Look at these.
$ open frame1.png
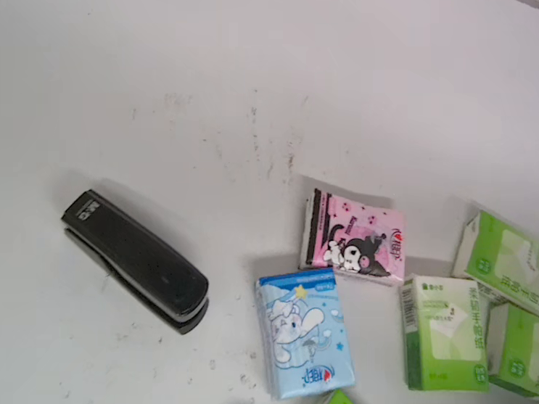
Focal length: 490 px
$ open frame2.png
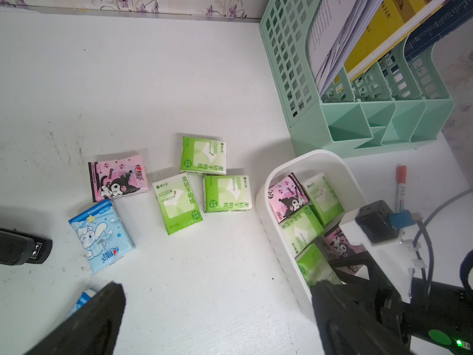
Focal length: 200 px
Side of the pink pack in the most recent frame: left.
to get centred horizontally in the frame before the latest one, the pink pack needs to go left.
